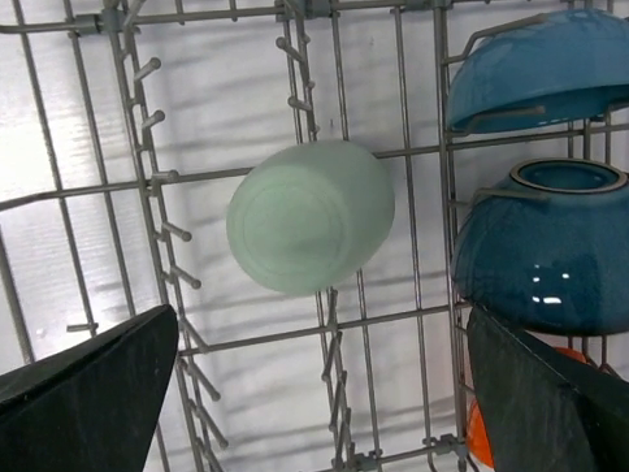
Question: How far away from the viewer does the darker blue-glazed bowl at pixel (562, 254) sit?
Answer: 0.253 m.

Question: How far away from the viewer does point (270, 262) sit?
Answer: 0.211 m.

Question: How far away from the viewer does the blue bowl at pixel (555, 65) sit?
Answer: 0.241 m.

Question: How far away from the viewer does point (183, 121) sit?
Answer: 0.335 m.

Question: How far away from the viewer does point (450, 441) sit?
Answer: 0.371 m.

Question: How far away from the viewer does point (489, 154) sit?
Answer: 0.352 m.

